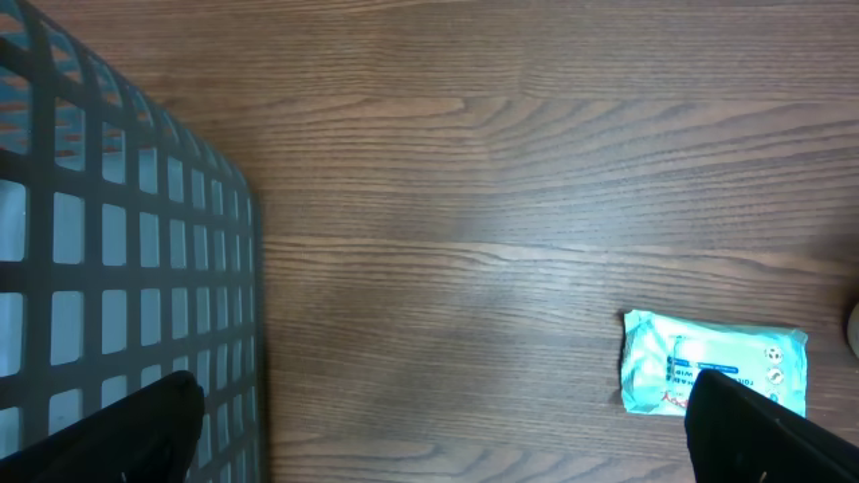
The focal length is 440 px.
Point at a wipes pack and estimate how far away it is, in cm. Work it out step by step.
Pixel: (675, 346)
Endpoints: (622, 361), (805, 370)
Span in the image = √((805 − 622)² + (370 − 361)²) = 183 px
Physical span ≈ 12.6 cm
Depth = focal length × physical span / span in the image = 440 × 12.6 / 183 = 30.3 cm
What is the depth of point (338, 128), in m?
0.38
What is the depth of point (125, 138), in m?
0.20
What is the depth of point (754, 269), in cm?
33.5
